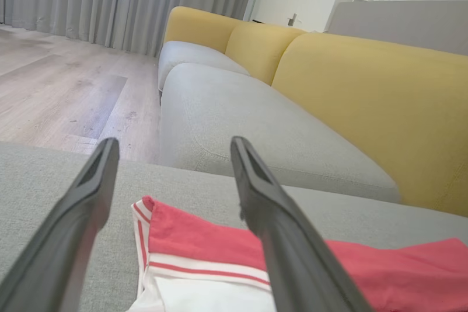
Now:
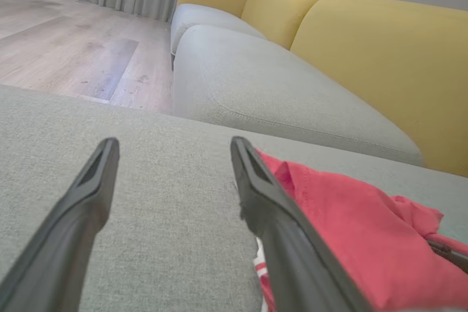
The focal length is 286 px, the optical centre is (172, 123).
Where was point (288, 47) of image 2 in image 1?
[270, 82]
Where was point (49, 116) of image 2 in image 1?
[35, 175]
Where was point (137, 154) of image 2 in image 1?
[117, 212]
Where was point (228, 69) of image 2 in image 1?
[210, 110]
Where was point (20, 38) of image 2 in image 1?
[10, 78]
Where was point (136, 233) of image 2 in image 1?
[113, 296]
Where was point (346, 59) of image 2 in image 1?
[323, 95]
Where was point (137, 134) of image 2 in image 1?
[118, 190]
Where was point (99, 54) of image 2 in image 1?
[88, 91]
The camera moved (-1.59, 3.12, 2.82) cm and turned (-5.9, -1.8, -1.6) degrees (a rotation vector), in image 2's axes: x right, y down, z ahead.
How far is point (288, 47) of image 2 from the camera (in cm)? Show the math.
Same point in image 1: (270, 82)
Lens distortion: small
Corrected for the turn = (270, 82) rotated by (5.9, 1.8, 1.6) degrees = (284, 54)
Parallax in y = 54 - 47 = 7 px, too small to triangulate
Estimated depth: about 164.8 cm
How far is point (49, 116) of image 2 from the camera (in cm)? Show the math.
Same point in image 1: (35, 175)
Lens distortion: small
Corrected for the turn = (35, 175) rotated by (5.9, 1.8, 1.6) degrees = (47, 141)
Parallax in y = 141 - 116 = 25 px
Pixels from centre = 141 - 123 = 18 px
Depth = (focal length * move down - pixels from centre * move ahead) / parallax = (286 * 3.12 - 18 * 2.82) / 25 = (892.32 - 50.76) / 25 = 841.56 / 25 = 33.7 cm
